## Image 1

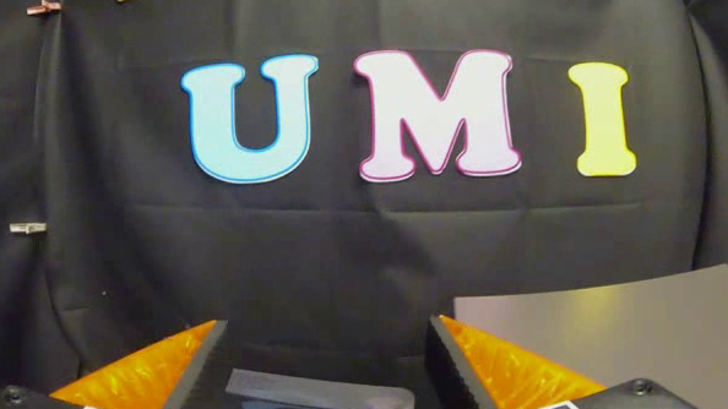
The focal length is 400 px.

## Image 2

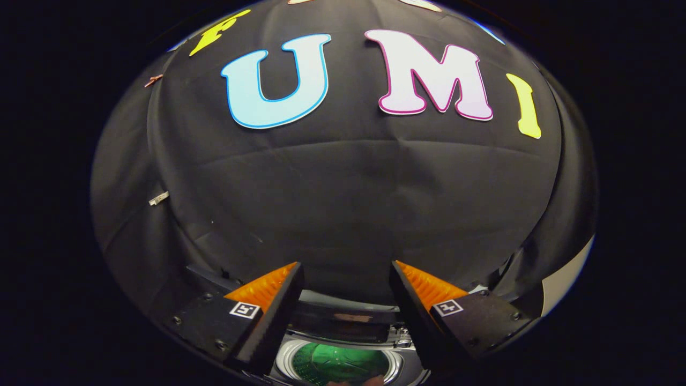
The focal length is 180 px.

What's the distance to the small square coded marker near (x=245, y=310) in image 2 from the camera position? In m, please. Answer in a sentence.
The depth of the small square coded marker near (x=245, y=310) in image 2 is 0.063 m.
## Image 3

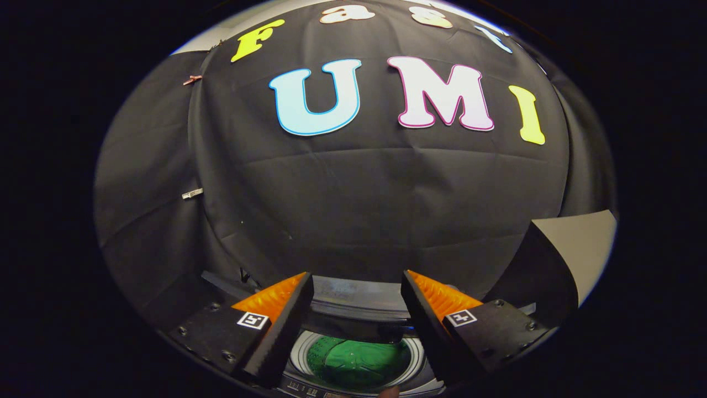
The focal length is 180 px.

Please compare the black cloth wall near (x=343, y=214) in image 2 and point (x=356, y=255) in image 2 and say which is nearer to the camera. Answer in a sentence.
For the black cloth wall near (x=343, y=214) in image 2 versus point (x=356, y=255) in image 2, closer to the camera is the black cloth wall near (x=343, y=214) in image 2.
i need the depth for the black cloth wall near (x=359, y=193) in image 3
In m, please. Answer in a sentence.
The camera is separated from the black cloth wall near (x=359, y=193) in image 3 by 0.565 m.
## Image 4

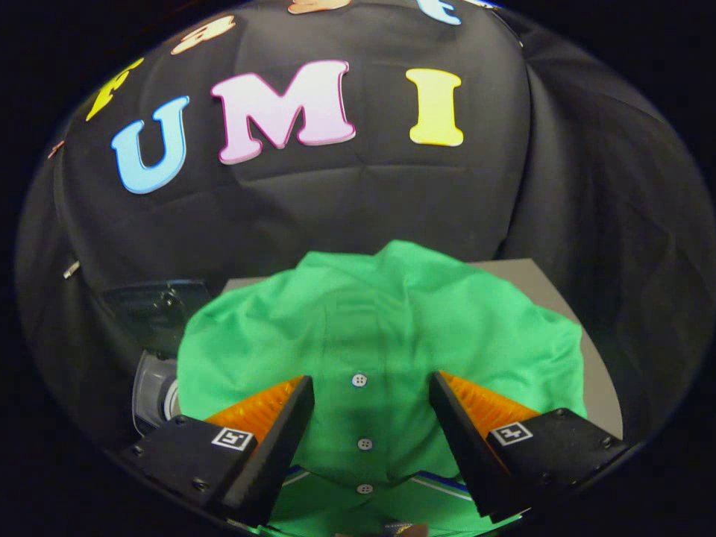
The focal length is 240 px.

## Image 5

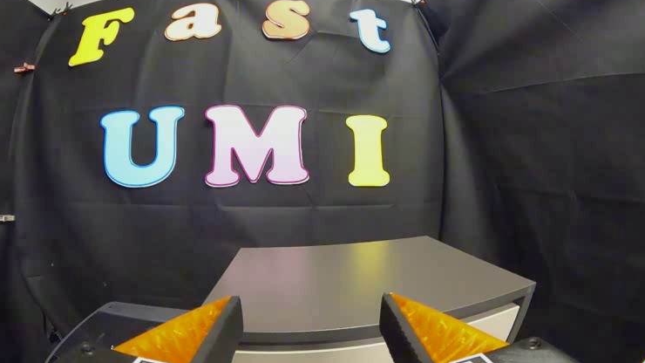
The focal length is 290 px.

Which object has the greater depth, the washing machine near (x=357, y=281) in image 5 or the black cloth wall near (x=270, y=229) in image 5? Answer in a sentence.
In terms of distance to the camera, between the washing machine near (x=357, y=281) in image 5 and the black cloth wall near (x=270, y=229) in image 5 the larger belongs to the black cloth wall.
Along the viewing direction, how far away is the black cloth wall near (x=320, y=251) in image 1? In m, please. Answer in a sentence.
The depth of the black cloth wall near (x=320, y=251) in image 1 is 0.837 m.
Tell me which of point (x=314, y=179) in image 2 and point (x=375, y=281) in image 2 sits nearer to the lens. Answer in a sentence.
From the camera's viewpoint, the closer of point (x=314, y=179) in image 2 and point (x=375, y=281) in image 2 is point (x=314, y=179) in image 2.
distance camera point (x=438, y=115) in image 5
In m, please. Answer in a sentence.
The image puts point (x=438, y=115) in image 5 at a depth of 1.022 m.
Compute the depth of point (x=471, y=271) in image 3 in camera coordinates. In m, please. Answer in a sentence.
Point (x=471, y=271) in image 3 has a depth from the camera of 0.638 m.
